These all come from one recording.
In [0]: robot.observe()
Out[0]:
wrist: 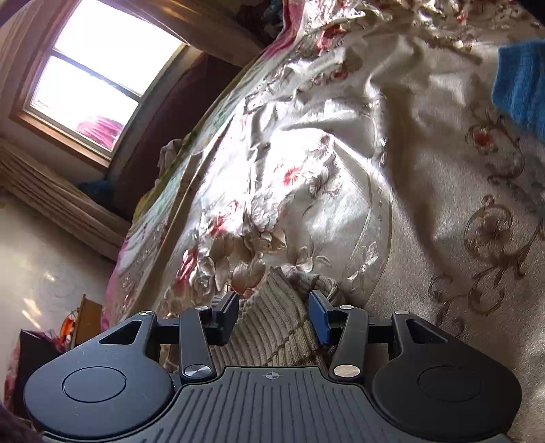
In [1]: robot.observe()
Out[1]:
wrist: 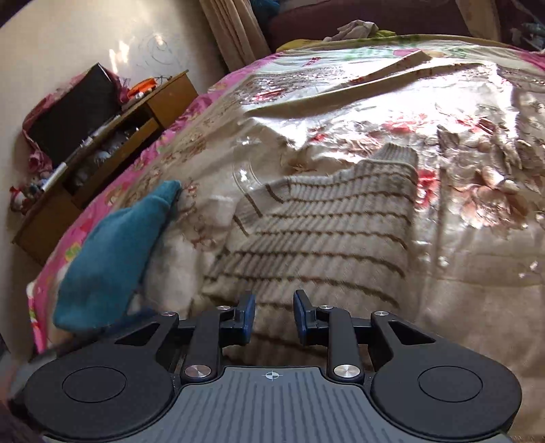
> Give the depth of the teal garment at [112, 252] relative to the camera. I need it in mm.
341 mm
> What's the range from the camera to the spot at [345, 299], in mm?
177 mm
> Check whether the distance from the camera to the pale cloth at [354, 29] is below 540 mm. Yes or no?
no
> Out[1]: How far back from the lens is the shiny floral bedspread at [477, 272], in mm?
184 mm
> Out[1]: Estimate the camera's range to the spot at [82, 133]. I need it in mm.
1139 mm
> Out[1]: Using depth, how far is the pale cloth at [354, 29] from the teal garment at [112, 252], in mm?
1770 mm
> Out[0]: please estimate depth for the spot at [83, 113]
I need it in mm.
1717 mm
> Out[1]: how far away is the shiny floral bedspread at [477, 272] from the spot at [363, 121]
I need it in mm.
325 mm
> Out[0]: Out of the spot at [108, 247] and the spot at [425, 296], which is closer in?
the spot at [425, 296]
